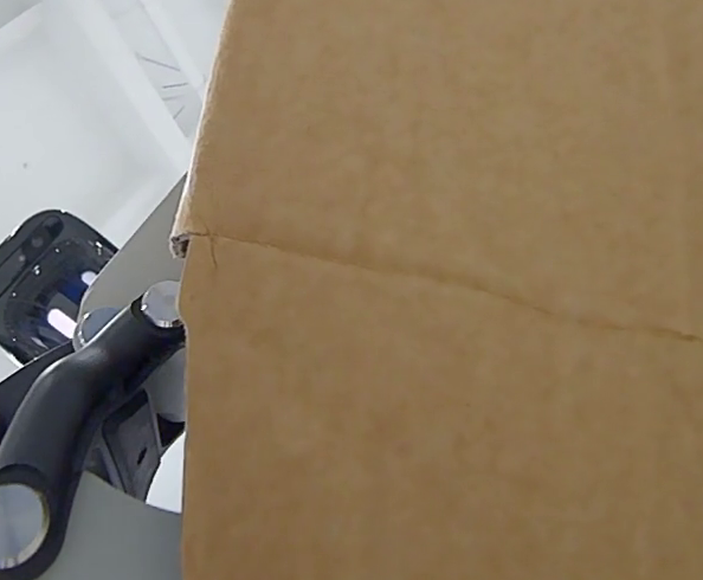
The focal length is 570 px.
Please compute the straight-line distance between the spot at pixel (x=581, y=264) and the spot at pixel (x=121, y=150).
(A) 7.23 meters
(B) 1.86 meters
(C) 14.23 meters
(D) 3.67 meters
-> (D)
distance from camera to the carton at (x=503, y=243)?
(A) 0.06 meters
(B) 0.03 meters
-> (A)
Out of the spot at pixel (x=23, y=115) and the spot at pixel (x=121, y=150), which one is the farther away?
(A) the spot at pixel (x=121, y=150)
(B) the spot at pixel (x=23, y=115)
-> (A)
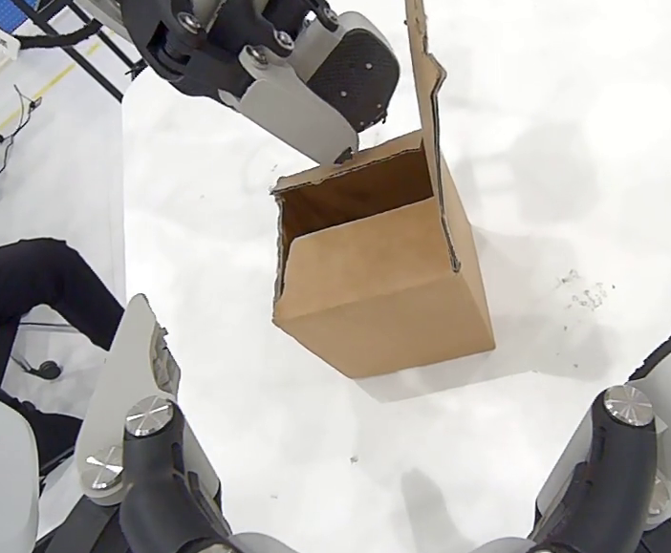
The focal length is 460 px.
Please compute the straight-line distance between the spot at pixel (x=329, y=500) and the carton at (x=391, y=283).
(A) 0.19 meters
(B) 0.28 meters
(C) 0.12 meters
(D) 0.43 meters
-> (C)
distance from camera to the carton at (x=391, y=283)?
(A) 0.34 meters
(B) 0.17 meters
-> (B)
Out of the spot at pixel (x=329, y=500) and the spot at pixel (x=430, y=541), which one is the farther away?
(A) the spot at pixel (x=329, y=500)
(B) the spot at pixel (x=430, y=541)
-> (A)
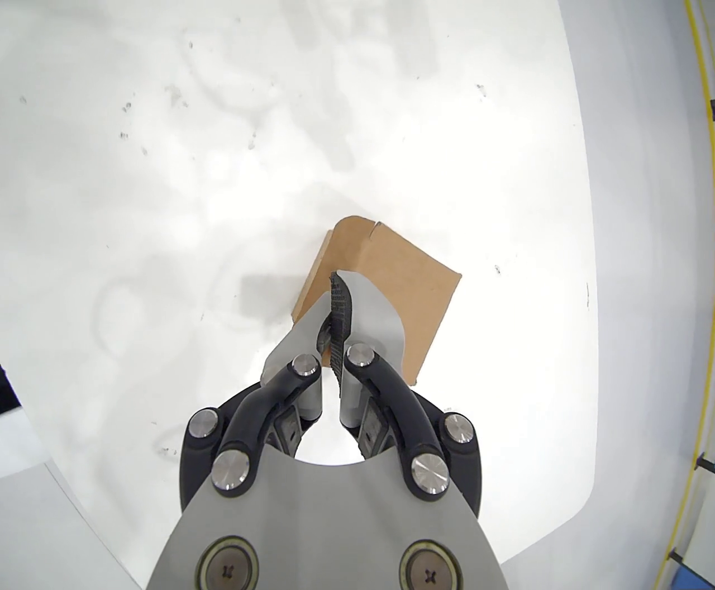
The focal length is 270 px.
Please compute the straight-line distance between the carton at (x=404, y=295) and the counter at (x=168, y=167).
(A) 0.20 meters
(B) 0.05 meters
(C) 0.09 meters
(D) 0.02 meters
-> (A)
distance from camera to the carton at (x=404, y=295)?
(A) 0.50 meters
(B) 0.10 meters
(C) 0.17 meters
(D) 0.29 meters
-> (C)
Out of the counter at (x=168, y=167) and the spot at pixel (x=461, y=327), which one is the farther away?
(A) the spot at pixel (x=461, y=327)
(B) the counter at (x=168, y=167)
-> (A)
